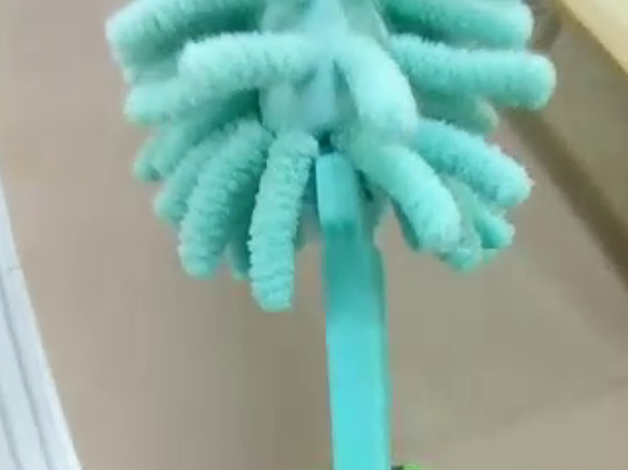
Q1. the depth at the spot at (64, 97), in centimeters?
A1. ~62.6 cm.

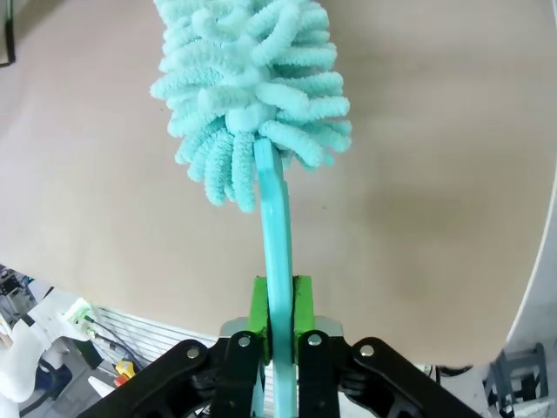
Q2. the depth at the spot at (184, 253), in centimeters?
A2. ~32.4 cm.

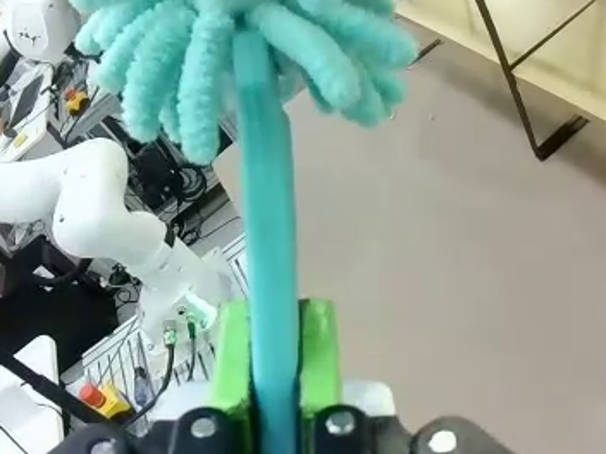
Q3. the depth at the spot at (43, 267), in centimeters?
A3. ~229.0 cm.

